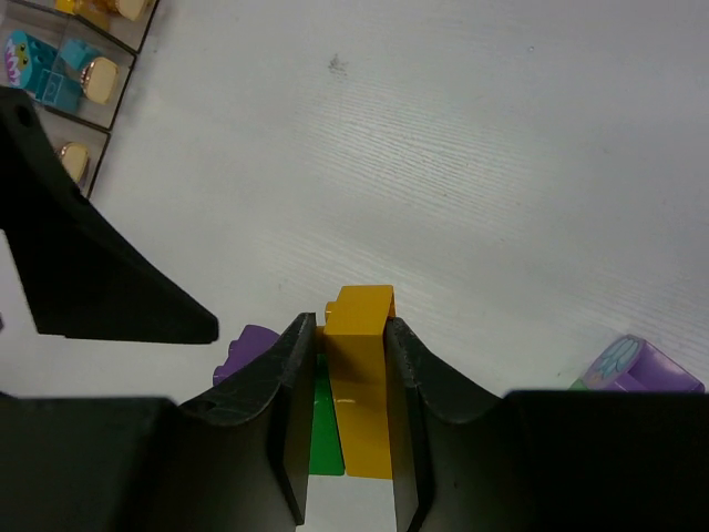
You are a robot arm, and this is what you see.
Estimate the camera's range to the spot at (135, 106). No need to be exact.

Somewhere near 41 centimetres.

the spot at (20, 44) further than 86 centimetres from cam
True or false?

false

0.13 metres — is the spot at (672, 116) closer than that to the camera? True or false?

false

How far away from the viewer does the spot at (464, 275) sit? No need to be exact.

The spot at (464, 275) sits about 29 centimetres away.

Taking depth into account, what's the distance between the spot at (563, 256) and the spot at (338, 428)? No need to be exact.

That's roughly 19 centimetres.

